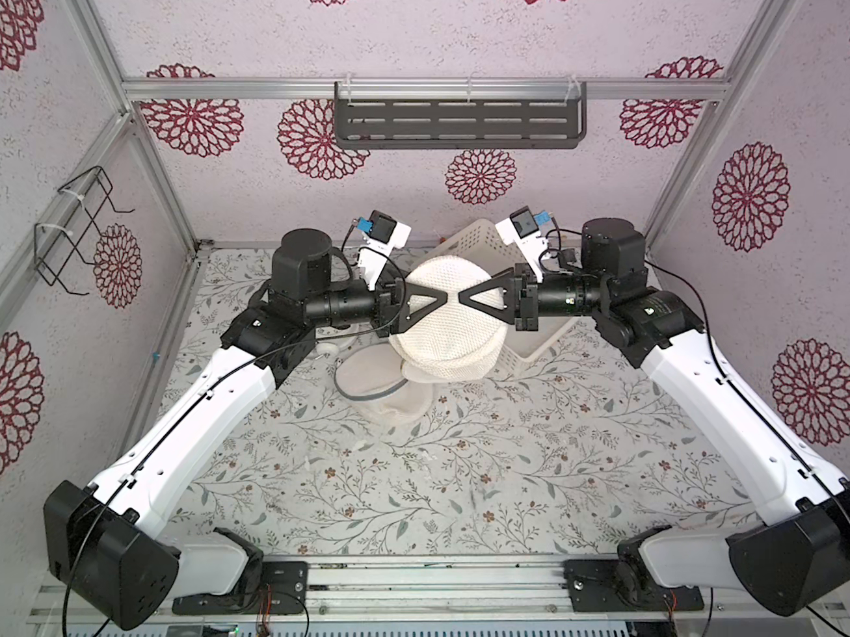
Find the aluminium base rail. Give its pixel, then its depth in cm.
(493, 593), 75.6 cm
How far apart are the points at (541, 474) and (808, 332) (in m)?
0.502
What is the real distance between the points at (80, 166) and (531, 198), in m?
0.955
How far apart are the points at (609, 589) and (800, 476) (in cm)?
45.2
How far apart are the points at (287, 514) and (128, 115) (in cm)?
81.7
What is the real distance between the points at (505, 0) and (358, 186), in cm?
49.3
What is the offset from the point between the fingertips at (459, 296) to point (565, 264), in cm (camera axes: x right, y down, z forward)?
12.4, -4.1, -5.6
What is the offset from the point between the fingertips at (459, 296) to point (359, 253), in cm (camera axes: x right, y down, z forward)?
-13.1, -5.4, -6.1
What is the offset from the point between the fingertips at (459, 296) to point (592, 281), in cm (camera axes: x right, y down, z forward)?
15.6, -2.0, -6.1
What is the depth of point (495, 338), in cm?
65.5
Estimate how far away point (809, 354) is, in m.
0.802
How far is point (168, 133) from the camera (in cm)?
103.5
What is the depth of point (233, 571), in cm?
62.4
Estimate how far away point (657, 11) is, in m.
0.869
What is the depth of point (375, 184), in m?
1.159
